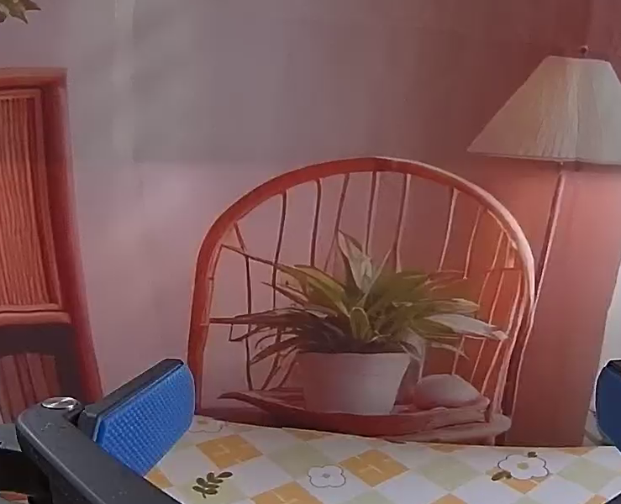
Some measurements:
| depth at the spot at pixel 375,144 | 65.8 centimetres |
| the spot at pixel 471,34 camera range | 62.2 centimetres |
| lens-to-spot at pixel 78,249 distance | 68.9 centimetres |
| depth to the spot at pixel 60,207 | 66.5 centimetres |
